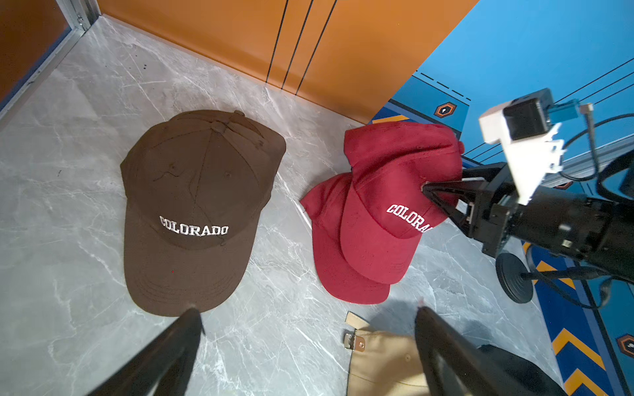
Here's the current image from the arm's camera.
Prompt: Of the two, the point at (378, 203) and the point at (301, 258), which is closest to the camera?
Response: The point at (378, 203).

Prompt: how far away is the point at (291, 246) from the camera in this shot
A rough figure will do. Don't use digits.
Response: Thirty-eight centimetres.

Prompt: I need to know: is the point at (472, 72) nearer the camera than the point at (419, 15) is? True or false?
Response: False.

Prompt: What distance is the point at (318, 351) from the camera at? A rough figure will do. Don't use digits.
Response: Thirty-four centimetres.

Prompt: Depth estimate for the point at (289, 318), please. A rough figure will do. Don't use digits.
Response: Thirty-four centimetres.

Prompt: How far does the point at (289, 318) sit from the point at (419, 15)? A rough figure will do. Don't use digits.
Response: Fifty-one centimetres.

